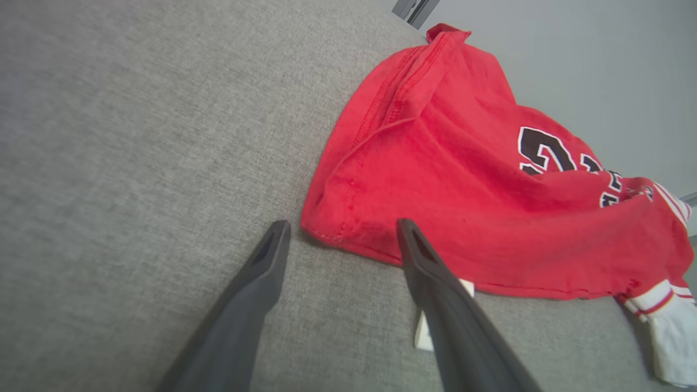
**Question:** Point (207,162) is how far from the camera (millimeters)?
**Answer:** 96 millimeters.

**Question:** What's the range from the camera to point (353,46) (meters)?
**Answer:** 0.182 meters.

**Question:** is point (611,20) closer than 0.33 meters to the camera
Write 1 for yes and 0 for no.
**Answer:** 0

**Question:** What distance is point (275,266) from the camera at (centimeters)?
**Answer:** 8.1 centimeters.

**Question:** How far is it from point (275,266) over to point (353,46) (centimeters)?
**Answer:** 15.9 centimeters.

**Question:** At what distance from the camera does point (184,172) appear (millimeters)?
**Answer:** 91 millimeters.

